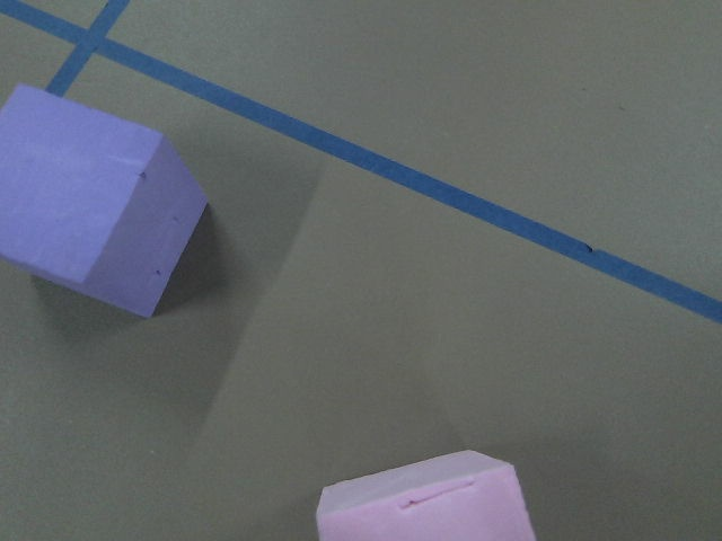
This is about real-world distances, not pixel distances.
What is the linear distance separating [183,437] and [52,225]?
0.328ft

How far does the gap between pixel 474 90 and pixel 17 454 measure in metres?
0.264

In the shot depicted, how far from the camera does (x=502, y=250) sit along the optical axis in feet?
0.795

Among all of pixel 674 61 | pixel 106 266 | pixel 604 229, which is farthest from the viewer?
pixel 674 61

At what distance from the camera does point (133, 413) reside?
221 mm

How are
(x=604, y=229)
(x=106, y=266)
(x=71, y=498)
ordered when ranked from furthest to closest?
(x=604, y=229), (x=71, y=498), (x=106, y=266)

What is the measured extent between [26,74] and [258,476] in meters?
0.226

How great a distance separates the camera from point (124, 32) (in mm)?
267

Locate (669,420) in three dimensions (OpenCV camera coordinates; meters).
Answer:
(0.133, 0.064, 0.225)

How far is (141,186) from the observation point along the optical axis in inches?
7.24

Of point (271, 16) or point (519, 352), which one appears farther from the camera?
point (271, 16)

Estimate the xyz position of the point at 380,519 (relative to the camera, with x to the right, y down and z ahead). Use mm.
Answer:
(6, 73, 155)

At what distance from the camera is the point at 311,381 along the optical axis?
8.90 inches

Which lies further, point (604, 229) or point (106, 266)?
point (604, 229)

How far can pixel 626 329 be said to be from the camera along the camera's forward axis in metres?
0.234

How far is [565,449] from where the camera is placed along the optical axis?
0.727 ft

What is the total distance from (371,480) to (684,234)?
0.602ft

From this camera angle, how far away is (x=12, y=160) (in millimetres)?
182

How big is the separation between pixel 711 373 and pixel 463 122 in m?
0.161

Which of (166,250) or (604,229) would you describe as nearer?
(166,250)

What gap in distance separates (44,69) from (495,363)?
26.1cm

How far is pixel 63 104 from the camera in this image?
0.619ft

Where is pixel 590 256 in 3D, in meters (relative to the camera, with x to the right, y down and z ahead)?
(0.106, -0.008, 0.242)
